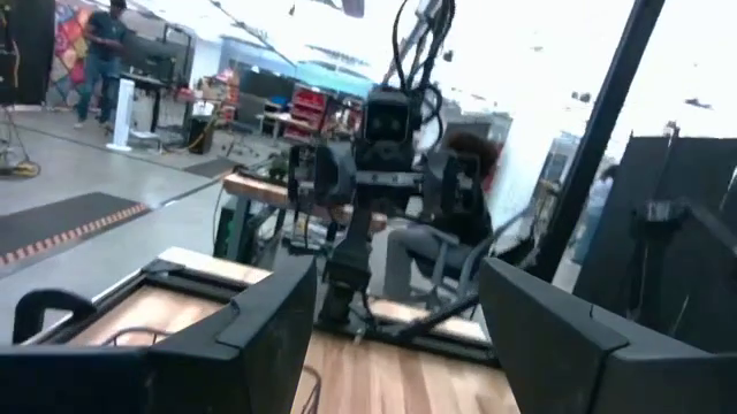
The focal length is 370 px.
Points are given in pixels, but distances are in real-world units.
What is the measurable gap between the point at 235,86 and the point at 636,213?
5.289m

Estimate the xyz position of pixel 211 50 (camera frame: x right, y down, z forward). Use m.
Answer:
(-2.172, -2.181, 5.039)

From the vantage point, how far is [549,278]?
0.692 metres

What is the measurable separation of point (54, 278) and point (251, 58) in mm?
3905

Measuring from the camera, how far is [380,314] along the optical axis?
0.761 meters

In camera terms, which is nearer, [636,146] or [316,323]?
[316,323]

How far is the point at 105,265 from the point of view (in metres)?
2.269

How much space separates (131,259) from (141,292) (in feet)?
6.857

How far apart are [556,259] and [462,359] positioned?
10.46 inches

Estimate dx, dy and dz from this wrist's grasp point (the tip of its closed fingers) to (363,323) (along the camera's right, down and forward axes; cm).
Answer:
(-2.5, 20.2, 61.4)

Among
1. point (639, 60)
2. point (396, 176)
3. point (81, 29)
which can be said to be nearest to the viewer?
point (396, 176)

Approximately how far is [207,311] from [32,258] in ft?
7.270

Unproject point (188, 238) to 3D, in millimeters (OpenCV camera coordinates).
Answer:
(-1433, 225, 2914)

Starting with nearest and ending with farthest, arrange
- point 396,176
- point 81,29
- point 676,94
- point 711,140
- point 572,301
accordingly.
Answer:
point 572,301
point 396,176
point 711,140
point 676,94
point 81,29

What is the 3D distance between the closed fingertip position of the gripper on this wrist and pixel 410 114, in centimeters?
30.2

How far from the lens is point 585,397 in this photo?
63 mm

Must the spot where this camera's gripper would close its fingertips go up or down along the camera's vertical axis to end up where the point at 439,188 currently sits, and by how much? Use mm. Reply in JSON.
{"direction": "up", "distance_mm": 41}

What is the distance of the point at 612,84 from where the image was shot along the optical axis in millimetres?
617

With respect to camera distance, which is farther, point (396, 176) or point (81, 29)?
point (81, 29)

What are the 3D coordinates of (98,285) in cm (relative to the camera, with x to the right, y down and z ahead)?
(-151.9, 42.3, 205.8)

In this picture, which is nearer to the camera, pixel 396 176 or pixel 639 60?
pixel 396 176

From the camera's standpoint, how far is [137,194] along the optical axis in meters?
3.493

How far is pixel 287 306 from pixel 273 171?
1924 mm

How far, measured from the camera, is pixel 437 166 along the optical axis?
374 mm

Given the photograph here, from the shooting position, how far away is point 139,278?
68.1cm

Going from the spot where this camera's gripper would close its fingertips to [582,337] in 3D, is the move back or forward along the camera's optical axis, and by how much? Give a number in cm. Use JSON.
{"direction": "back", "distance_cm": 4.6}

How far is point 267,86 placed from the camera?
5.131 m
